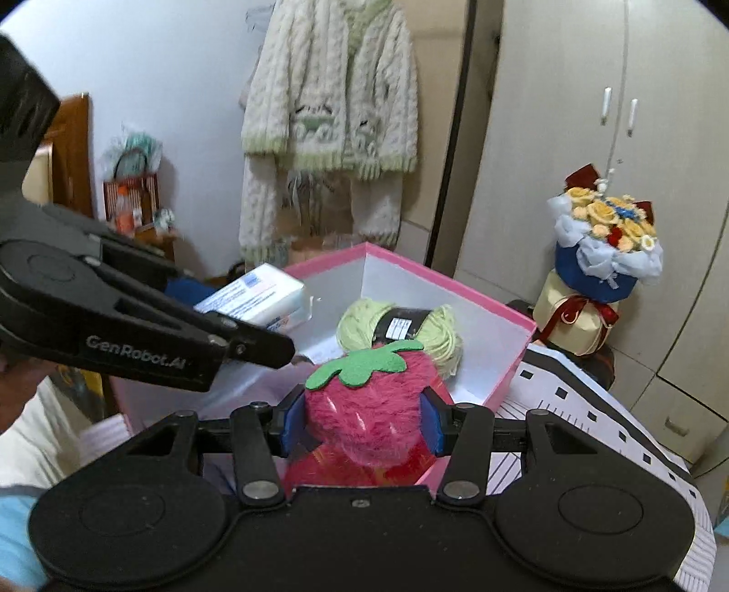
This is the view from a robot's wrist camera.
Q: Depth to the point located at column 592, row 423, please. Report lengths in m.
A: Depth: 0.323m.
Q: Say how far the point located at column 592, row 423 is from the pink plush strawberry located at column 364, row 410. Report lengths in m.
A: About 0.353m apart.
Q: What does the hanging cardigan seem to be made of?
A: Yarn
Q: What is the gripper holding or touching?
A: A pink plush strawberry
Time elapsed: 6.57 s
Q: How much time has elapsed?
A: 6.57 s
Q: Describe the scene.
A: A black gripper is at an open white box with pink edges, which holds a strawberry plush, green yarn and other items. The box sits on a black and white patterned cloth. Behind it are pale cabinets, a bouquet of flowers and a hanging knitted cardigan.
